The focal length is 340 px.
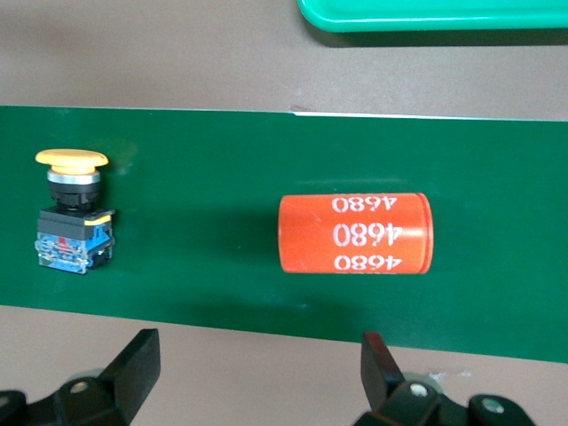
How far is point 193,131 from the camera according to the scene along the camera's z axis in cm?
22.3

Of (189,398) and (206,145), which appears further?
(189,398)

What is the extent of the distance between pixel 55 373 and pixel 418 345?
363mm

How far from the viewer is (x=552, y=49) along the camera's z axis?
0.25 m

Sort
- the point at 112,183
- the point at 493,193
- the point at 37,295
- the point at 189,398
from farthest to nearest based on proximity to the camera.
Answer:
the point at 189,398
the point at 37,295
the point at 112,183
the point at 493,193

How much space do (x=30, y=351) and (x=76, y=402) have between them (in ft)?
1.12

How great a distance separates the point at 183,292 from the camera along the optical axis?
0.24 metres

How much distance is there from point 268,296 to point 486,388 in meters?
0.22

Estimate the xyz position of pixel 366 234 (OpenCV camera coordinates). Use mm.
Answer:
(40, 10, 172)

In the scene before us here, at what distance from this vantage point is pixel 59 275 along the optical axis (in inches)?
9.90

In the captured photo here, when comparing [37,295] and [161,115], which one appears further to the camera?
[37,295]

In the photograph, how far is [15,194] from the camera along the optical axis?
0.24m

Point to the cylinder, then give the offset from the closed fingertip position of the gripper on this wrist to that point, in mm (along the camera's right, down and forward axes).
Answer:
(355, 234), offset (45, -50, 9)

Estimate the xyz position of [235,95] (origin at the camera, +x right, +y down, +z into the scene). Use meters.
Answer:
(-0.042, -0.099, 0.286)

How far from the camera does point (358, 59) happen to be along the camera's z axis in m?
0.27

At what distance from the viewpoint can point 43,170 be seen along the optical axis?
0.785 ft

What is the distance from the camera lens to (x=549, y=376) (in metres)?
0.29

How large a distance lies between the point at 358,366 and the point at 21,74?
404 mm
